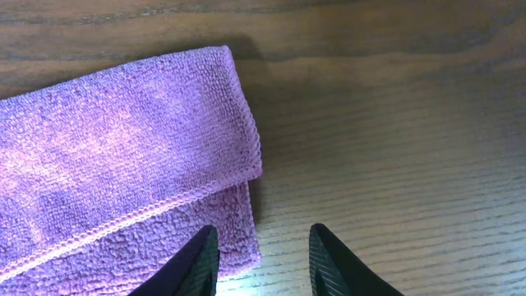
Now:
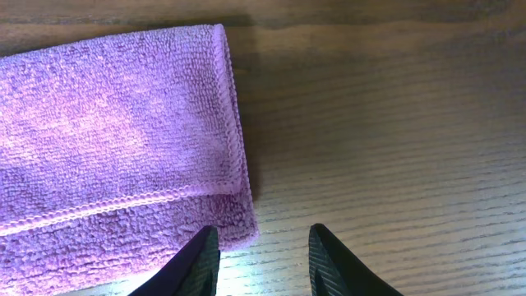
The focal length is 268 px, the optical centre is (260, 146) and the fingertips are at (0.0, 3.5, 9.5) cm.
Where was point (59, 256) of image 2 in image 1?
[71, 281]
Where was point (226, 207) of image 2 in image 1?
[229, 234]
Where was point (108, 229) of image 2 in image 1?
[118, 255]
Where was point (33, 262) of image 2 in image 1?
[47, 288]
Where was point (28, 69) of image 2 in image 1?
[54, 97]
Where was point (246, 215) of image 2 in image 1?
[248, 241]
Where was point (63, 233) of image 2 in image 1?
[75, 258]
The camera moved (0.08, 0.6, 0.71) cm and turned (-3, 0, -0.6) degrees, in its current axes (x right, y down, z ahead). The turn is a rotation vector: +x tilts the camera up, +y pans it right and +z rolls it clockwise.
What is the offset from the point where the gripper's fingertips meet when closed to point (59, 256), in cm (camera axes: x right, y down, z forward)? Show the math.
Same point in image 1: (71, 281)
Lens distortion: small
With the camera's turn undone = (71, 281) rotated by (3, 0, 0.6) degrees = (74, 262)
Shift in x = 74 - 59 = 15 px
Pixels from centre = 74 - 260 = -186 px
Depth = (focal length * move right - pixels from centre * move ahead) / shift = (268 * 0.08 - (-186) * 0.71) / 15 = (21.44 - (-132.06)) / 15 = 153.5 / 15 = 10.2 cm
Right of the camera ~ -7.8 cm
Down from the camera ~ 4.2 cm
From the fingertips = (right, down, depth) - fingertips = (-7.8, 4.2, 10.2) - (0.0, 3.5, 9.5) = (-7.8, 0.7, 0.7) cm
Between the fingers? no
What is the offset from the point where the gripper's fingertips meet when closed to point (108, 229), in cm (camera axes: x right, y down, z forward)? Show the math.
Same point in image 1: (118, 255)
Lens distortion: small
With the camera's turn undone = (118, 255) rotated by (3, 0, 0.6) degrees = (120, 238)
Shift in x = 120 - 108 = 12 px
Pixels from centre = 120 - 260 = -140 px
Depth = (focal length * move right - pixels from centre * move ahead) / shift = (268 * 0.08 - (-140) * 0.71) / 12 = (21.44 - (-99.4)) / 12 = 120.84 / 12 = 10.1 cm
Right of the camera = (x - centre x) * depth / focal length = (108 - 260) * 10.1 / 268 = -5.7 cm
Down from the camera = (y - centre y) * depth / focal length = (229 - 146) * 10.1 / 268 = 3.1 cm
From the fingertips = (right, down, depth) - fingertips = (-5.7, 3.1, 10.1) - (0.0, 3.5, 9.5) = (-5.7, -0.4, 0.6) cm
Between the fingers? no
